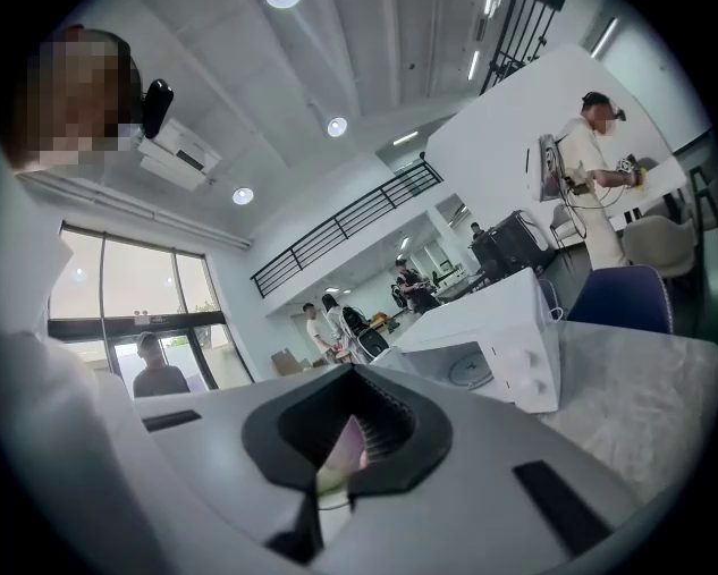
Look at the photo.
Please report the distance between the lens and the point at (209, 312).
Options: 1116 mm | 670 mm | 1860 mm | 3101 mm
3101 mm
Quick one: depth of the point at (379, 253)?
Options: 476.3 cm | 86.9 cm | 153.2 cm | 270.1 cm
476.3 cm
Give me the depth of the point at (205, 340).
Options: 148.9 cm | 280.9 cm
280.9 cm
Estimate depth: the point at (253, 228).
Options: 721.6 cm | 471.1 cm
471.1 cm
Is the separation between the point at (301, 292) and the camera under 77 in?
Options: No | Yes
No
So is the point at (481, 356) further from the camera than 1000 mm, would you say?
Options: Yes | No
No
